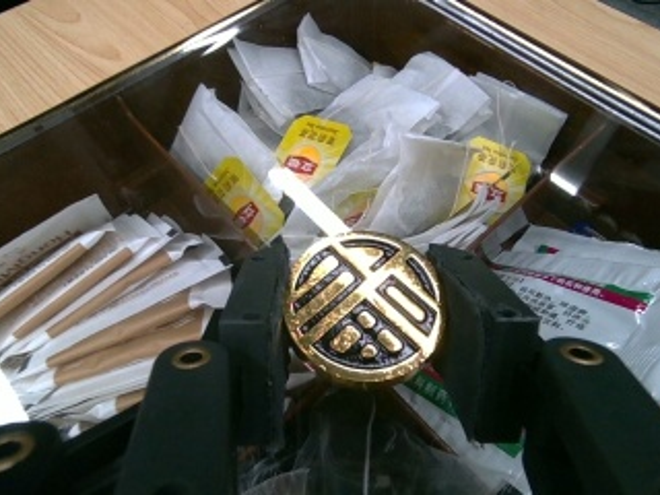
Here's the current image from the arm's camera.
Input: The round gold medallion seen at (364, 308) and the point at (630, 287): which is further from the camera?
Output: the point at (630, 287)
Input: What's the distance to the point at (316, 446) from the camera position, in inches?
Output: 4.2 inches
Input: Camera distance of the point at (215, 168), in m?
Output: 0.161 meters
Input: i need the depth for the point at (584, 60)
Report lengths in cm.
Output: 25.6 centimeters
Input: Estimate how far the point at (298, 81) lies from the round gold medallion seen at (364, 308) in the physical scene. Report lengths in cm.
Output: 12.3 centimeters
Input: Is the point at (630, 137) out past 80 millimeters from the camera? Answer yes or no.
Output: yes
